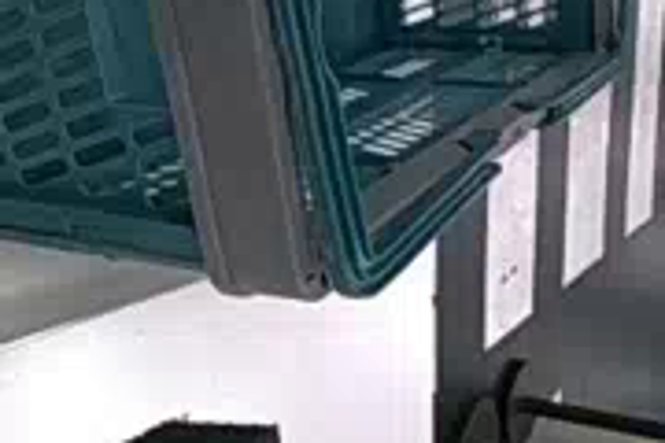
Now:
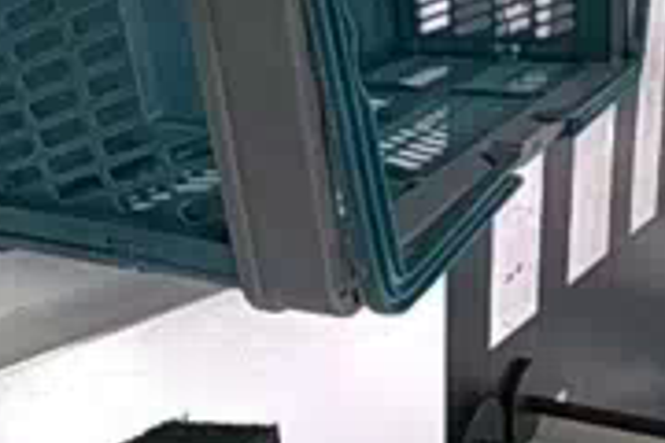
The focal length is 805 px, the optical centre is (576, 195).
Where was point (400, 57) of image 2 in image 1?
[382, 49]
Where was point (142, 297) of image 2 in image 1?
[113, 284]
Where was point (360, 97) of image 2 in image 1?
[326, 79]
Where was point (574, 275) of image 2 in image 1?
[570, 276]
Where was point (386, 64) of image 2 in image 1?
[366, 56]
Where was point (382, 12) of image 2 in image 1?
[364, 5]
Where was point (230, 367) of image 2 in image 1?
[209, 361]
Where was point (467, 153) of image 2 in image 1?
[444, 140]
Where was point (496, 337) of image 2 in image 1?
[492, 338]
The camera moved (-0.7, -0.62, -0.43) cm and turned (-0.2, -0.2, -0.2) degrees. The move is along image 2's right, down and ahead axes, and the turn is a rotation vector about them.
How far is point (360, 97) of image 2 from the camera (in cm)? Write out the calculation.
In image 1: (326, 79)
Lens distortion: small
Corrected for the turn = (326, 79) rotated by (0.2, 0.2, 0.2) degrees = (329, 75)
Shift in x = 329 - 360 = -31 px
Pixels from centre = 329 - 576 = -247 px
Depth = (focal length * move right - pixels from centre * move ahead) / shift = (805 * (-0.7) - (-247) * (-0.43)) / (-31) = (-563.5 - 106.21) / (-31) = -669.71 / (-31) = 21.6 cm
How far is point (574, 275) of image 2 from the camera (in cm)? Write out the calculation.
In image 1: (570, 276)
Lens distortion: small
Corrected for the turn = (570, 276) rotated by (0.2, 0.2, 0.2) degrees = (573, 273)
Shift in y = 273 - 275 = -2 px, too small to triangulate
Estimated depth ≈ 339.4 cm
